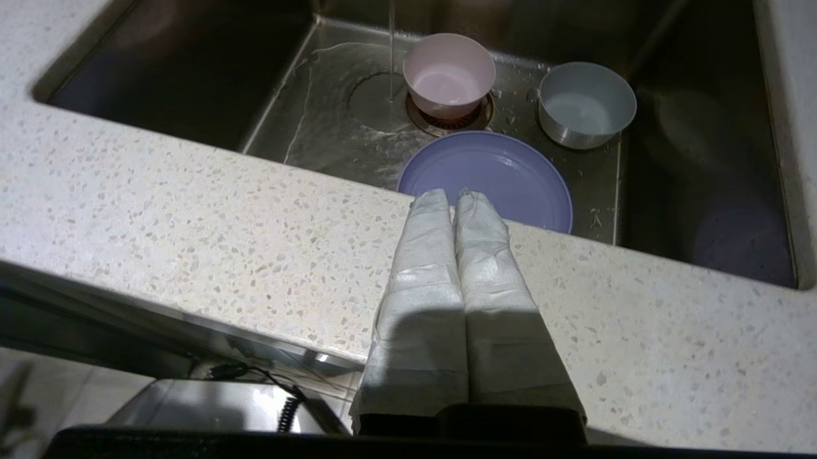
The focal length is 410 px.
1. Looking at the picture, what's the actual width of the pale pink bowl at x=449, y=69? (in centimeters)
roughly 11.7 cm
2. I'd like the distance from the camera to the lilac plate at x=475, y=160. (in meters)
roughly 0.513 m
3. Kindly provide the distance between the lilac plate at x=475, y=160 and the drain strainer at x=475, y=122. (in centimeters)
roughly 8.3 cm
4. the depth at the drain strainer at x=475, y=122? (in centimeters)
roughly 56.7 cm
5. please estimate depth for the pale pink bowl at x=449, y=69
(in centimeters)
roughly 57.9 cm
